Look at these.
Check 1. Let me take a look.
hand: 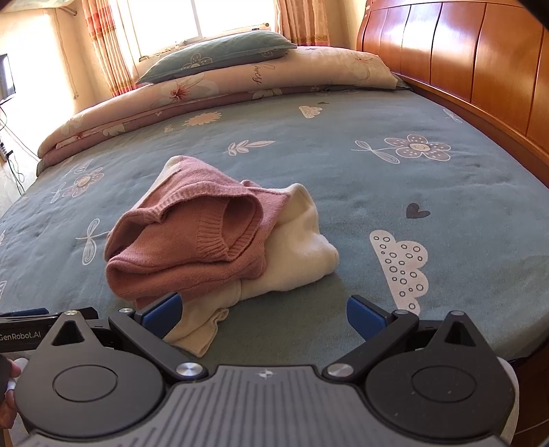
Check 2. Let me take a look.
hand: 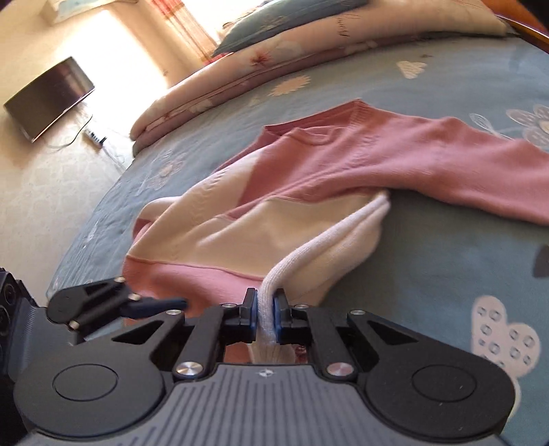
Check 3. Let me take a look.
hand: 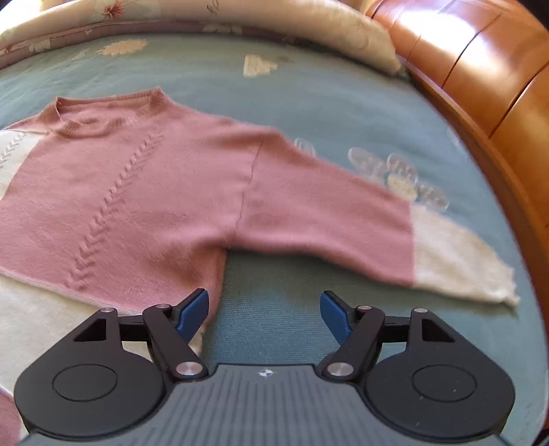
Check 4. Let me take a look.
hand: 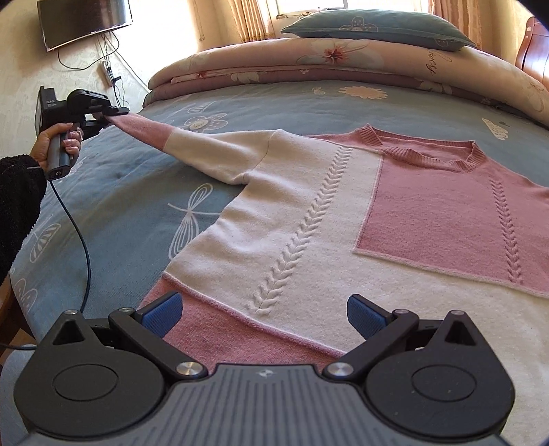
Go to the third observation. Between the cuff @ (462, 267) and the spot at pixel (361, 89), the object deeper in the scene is the spot at pixel (361, 89).
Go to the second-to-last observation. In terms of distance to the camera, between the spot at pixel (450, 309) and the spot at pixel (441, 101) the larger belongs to the spot at pixel (441, 101).
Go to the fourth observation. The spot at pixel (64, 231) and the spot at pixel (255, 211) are 14.8 inches apart.
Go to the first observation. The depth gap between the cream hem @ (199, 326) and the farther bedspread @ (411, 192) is 4.4 inches.
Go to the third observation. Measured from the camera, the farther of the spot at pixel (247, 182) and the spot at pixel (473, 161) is the spot at pixel (473, 161).
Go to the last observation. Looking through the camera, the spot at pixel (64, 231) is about 14.7 inches away.
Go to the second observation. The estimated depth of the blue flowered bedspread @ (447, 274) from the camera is 7.3 inches.
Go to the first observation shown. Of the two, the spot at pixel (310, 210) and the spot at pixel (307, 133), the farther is the spot at pixel (307, 133).
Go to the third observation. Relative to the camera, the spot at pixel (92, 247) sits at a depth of 6.6 inches.
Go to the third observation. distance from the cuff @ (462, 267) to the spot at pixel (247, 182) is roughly 10.0 inches
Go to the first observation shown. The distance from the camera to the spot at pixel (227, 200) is 10.9 inches.
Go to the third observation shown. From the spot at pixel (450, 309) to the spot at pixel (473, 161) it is 17.0 inches.
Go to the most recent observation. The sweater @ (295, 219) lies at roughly 10.7 inches from the camera.
